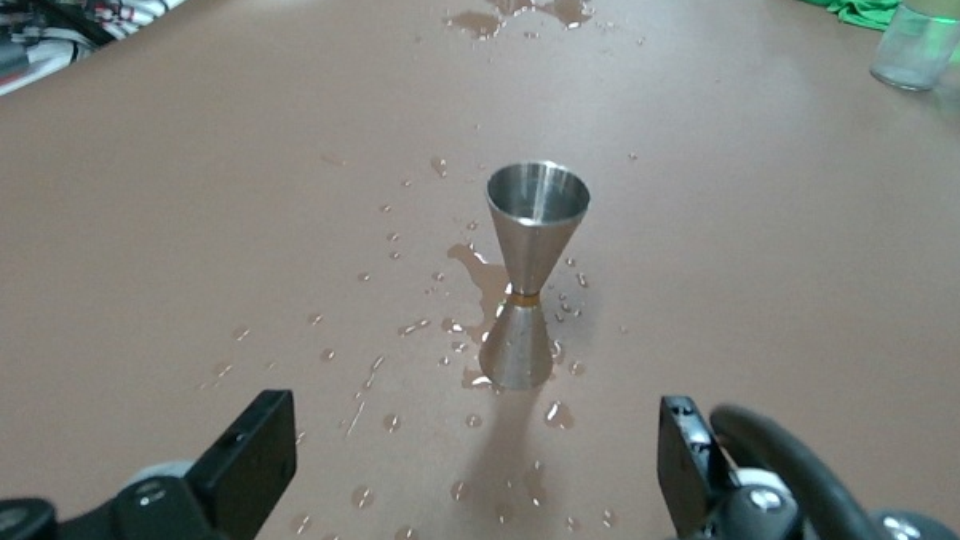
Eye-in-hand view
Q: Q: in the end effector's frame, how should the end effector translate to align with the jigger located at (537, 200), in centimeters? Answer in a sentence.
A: Slide 2.0cm to the right and 4.7cm up.
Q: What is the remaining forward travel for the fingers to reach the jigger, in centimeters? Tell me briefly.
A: Estimated 13.2cm.
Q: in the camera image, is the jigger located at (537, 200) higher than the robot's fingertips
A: Yes.
